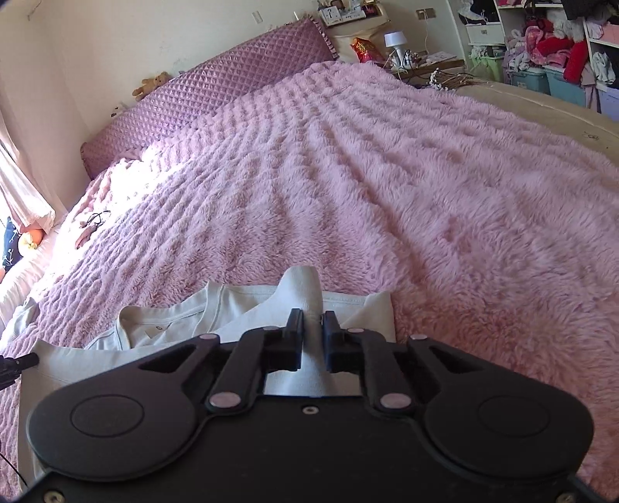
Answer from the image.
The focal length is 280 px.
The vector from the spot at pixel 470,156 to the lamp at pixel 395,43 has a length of 111 cm.
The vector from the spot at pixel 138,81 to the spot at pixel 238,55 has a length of 84 cm.
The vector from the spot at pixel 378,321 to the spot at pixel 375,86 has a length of 99 cm.
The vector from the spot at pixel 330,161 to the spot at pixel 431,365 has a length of 45 cm.
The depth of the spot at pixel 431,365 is 7 cm.
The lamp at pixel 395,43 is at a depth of 103 cm.
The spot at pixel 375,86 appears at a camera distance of 92 cm.
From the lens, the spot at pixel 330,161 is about 48 cm away.
